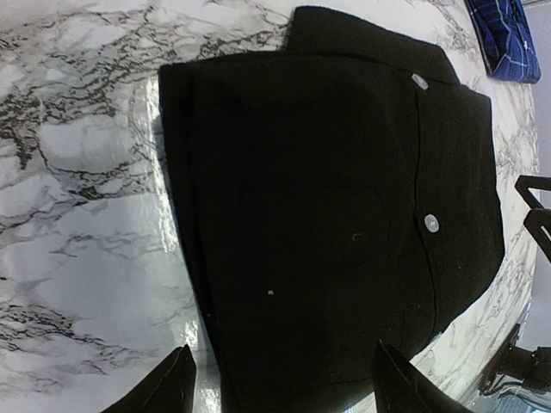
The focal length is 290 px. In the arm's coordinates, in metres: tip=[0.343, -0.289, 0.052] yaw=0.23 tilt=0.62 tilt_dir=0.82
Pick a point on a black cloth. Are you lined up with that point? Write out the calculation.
Black cloth: at (312, 158)
Where the gripper would land if lowered vertically: (243, 324)
Gap right in the picture ≈ 0.038 m
Gap up in the picture ≈ 0.073 m
Picture right, in the arm's axes = (cos(yaw), sin(yaw)) = (cos(0.23), sin(0.23)) = (0.974, 0.228)
Picture up, in the arm's axes = (-sin(yaw), cos(yaw)) = (-0.228, 0.974)
Move = gap right × picture right + gap up × picture up = 0.038 × (0.974, 0.228) + 0.073 × (-0.228, 0.974) = (0.020, 0.080) m
New position = tip + move = (0.343, -0.289) + (0.020, 0.080) = (0.363, -0.209) m
Distance to move = √(0.020² + 0.080²) = 0.082 m
Lined up (within 0.02 m)? 0.082 ≥ 0.02, so no
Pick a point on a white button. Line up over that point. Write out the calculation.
White button: at (431, 223)
Where the gripper would land if lowered vertically: (243, 324)
Gap right in the picture ≈ 0.136 m
Gap up in the picture ≈ 0.034 m
Picture right, in the arm's axes = (cos(yaw), sin(yaw)) = (cos(0.23), sin(0.23)) = (0.974, 0.228)
Picture up, in the arm's axes = (-sin(yaw), cos(yaw)) = (-0.228, 0.974)
Move = gap right × picture right + gap up × picture up = 0.136 × (0.974, 0.228) + 0.034 × (-0.228, 0.974) = (0.125, 0.064) m
New position = tip + move = (0.343, -0.289) + (0.125, 0.064) = (0.468, -0.225) m
Distance to move = √(0.125² + 0.064²) = 0.140 m
Lined up already (within 0.02 m)? 0.140 ≥ 0.02, so no
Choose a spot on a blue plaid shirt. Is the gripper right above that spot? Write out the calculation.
Blue plaid shirt: at (500, 21)
Where the gripper would land if lowered vertically: (243, 324)
Gap right in the picture ≈ 0.304 m
Gap up in the picture ≈ 0.255 m
Picture right, in the arm's axes = (cos(yaw), sin(yaw)) = (cos(0.23), sin(0.23)) = (0.974, 0.228)
Picture up, in the arm's axes = (-sin(yaw), cos(yaw)) = (-0.228, 0.974)
Move = gap right × picture right + gap up × picture up = 0.304 × (0.974, 0.228) + 0.255 × (-0.228, 0.974) = (0.238, 0.318) m
New position = tip + move = (0.343, -0.289) + (0.238, 0.318) = (0.581, 0.029) m
Distance to move = √(0.238² + 0.318²) = 0.397 m
Lined up (within 0.02 m)? 0.397 ≥ 0.02, so no
